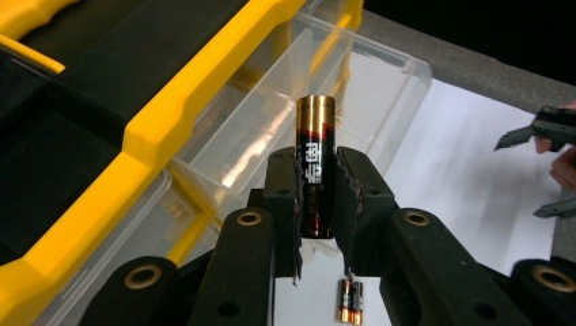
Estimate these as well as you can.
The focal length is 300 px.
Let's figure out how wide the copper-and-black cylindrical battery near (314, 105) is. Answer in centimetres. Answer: 1.1
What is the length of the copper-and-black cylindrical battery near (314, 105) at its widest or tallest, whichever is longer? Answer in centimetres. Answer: 4.9
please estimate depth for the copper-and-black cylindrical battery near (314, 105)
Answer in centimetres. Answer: 10.3
